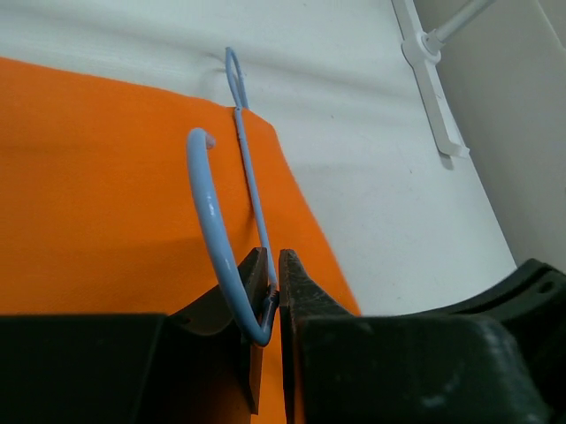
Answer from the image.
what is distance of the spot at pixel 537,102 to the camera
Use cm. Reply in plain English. Relative to the camera, the spot at pixel 537,102 sits at a depth of 51.4cm.
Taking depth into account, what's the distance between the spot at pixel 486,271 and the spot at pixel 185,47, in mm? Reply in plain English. The distance separating the spot at pixel 486,271 and the spot at pixel 185,47 is roughly 432mm.
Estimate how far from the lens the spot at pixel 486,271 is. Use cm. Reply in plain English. Seen from the camera, the spot at pixel 486,271 lies at a depth of 44.2cm.
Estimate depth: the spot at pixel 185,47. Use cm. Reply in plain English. In this image, the depth of the spot at pixel 185,47 is roughly 27.9cm.
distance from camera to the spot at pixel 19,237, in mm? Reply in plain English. From the viewpoint of this photo, the spot at pixel 19,237 is 158mm away.
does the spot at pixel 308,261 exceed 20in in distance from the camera no
